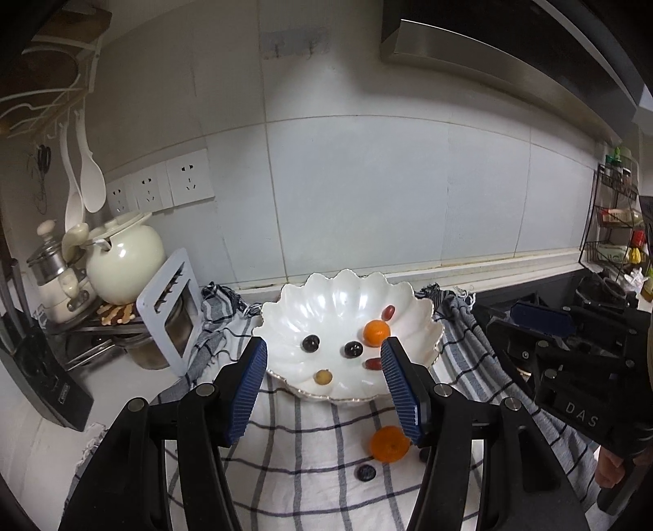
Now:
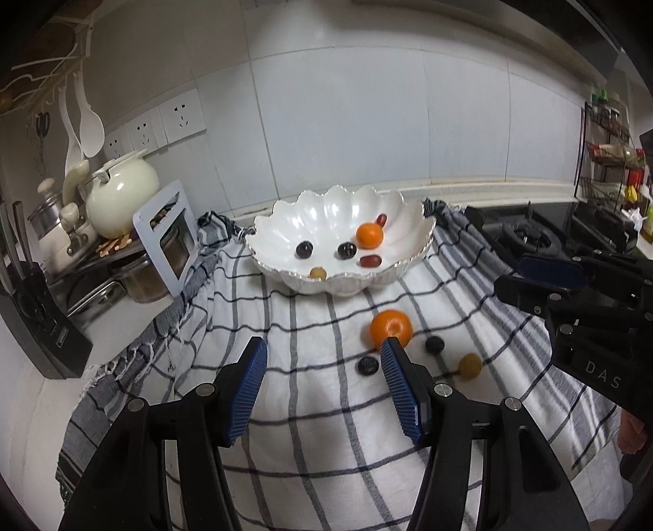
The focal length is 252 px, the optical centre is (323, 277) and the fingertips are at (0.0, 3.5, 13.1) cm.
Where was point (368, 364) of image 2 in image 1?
[366, 473]
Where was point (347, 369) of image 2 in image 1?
[347, 474]
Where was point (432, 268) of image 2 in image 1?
[435, 373]
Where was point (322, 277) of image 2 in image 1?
[328, 381]
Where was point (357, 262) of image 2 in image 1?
[363, 363]
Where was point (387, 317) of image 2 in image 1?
[388, 435]
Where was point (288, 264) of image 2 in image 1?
[295, 358]
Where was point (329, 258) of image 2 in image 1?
[336, 354]
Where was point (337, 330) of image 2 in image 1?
[340, 436]
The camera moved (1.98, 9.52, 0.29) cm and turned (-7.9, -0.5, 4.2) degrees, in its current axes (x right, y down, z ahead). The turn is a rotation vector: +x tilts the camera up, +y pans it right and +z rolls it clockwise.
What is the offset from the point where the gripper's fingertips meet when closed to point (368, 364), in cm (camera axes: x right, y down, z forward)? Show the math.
Match in image 1: (366, 473)
Lens distortion: too large to triangulate
Depth ~ 23.9 cm
Right of the camera ~ 4.5 cm
Down from the camera ~ 8.7 cm
Offset = (right, down, depth) - fingertips = (4.5, 8.7, 23.9) - (0.0, 3.5, 13.1) = (4.5, 5.2, 10.8) cm
Would the fingertips close on that exact spot? no
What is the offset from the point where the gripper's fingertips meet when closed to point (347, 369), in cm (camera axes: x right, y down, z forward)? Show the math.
Match in image 1: (347, 474)
Lens distortion: too large to triangulate
Depth ~ 24.9 cm
Right of the camera ~ 2.5 cm
Down from the camera ~ 9.6 cm
Offset = (right, down, depth) - fingertips = (2.5, 9.6, 24.9) - (0.0, 3.5, 13.1) = (2.5, 6.1, 11.8) cm
Would the fingertips close on that exact spot? no
